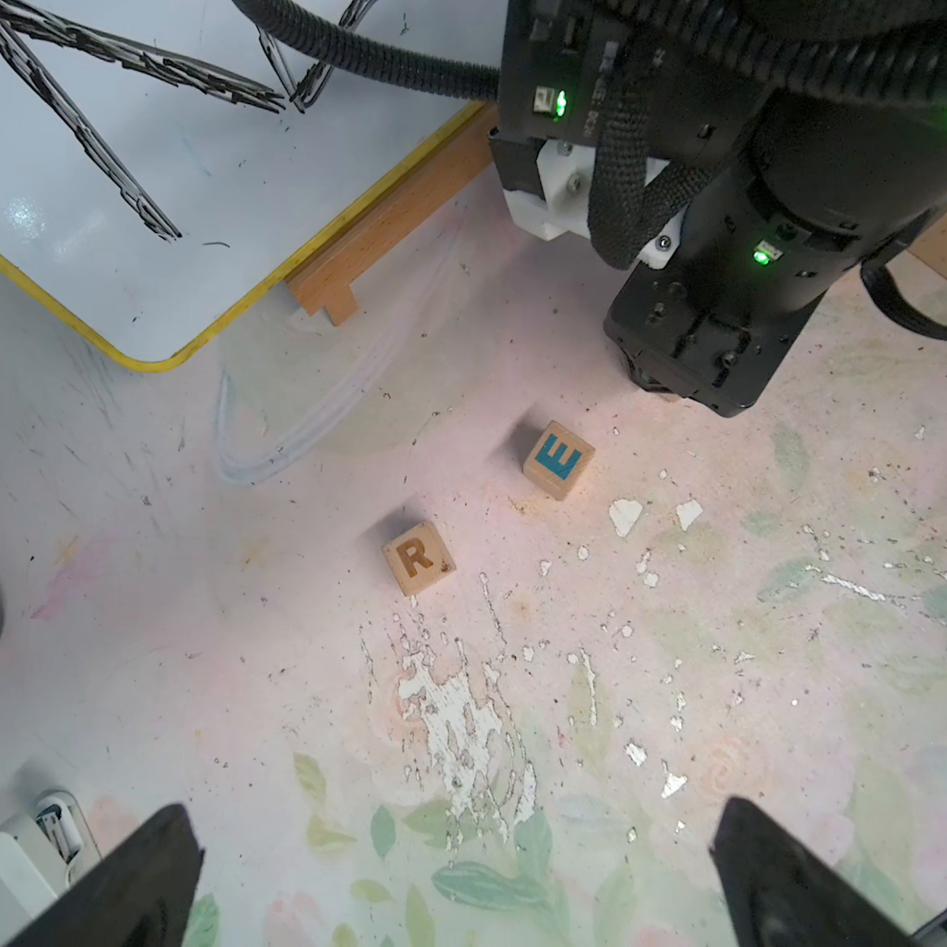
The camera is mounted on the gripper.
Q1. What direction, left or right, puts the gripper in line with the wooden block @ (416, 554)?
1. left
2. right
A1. 1

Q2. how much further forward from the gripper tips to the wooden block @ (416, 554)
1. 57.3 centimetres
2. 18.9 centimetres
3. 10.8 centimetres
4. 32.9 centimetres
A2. 2

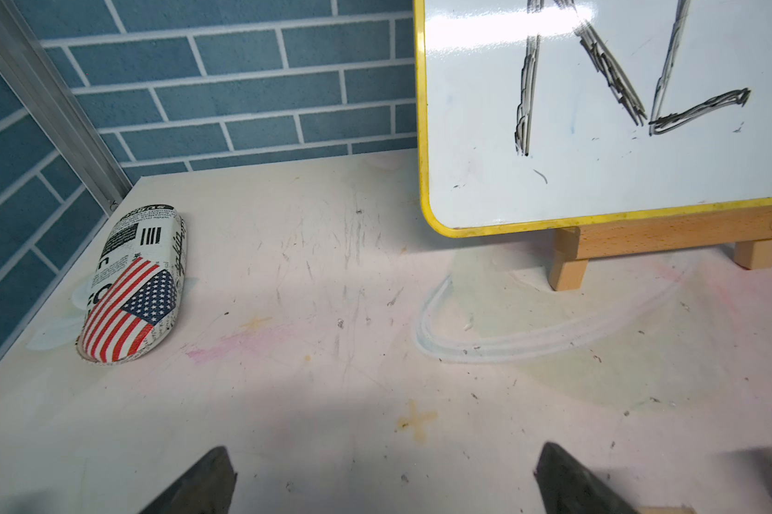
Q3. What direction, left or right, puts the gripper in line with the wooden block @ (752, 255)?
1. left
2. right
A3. 2

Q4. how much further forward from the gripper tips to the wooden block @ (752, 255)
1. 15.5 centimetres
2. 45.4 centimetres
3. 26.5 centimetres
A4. 1

